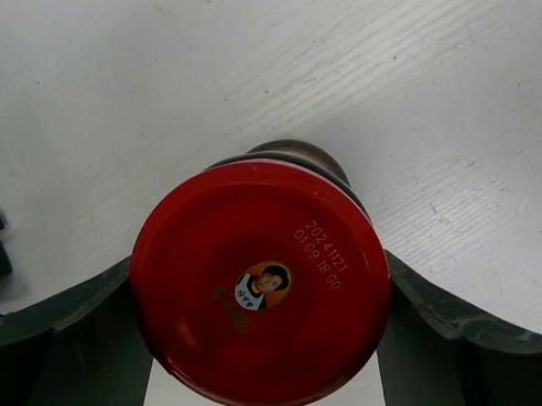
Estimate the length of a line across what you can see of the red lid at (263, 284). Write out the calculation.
Actual size ≈ 6.4 cm
Opposite edges: (139, 310), (386, 259)
Size in pixels = sqrt((386 - 139)^2 + (310 - 259)^2) = 252 px
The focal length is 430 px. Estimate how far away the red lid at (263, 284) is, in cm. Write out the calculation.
Depth = focal length * actual size / size in pixels = 430 * 6.4 / 252 = 10.9 cm
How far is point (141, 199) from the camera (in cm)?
24.8
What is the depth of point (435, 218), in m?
0.233
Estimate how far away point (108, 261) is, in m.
0.257
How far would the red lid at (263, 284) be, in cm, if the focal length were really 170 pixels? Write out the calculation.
Depth = focal length * actual size / size in pixels = 170 * 6.4 / 252 = 4.3 cm
